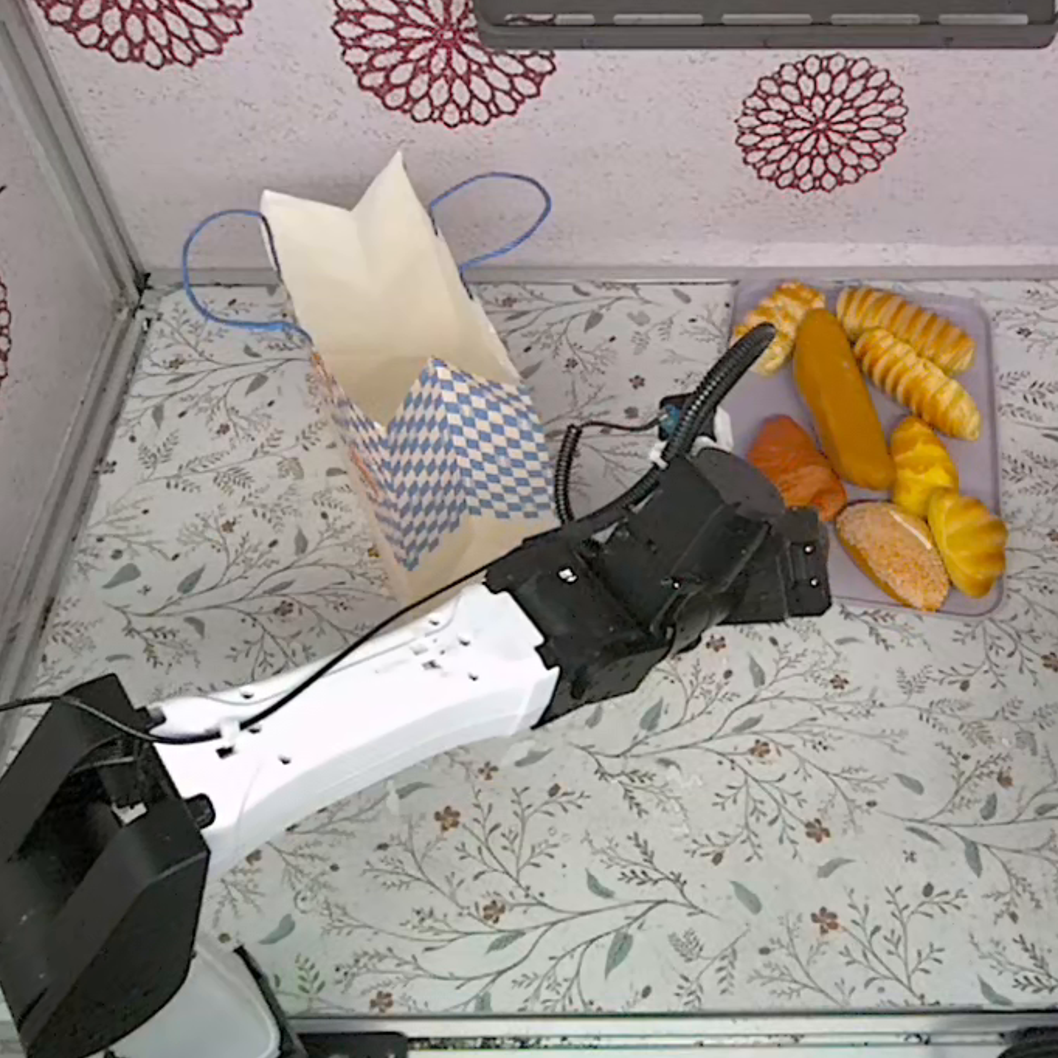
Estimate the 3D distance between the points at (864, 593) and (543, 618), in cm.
49.4
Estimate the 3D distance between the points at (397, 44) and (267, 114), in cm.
15.6
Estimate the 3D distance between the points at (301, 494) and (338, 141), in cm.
35.3
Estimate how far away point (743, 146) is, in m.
1.175
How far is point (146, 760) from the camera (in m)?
0.463
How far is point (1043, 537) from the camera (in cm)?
103.5
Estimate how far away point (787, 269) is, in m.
1.284
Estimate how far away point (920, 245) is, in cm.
127.4
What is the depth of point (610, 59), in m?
1.094
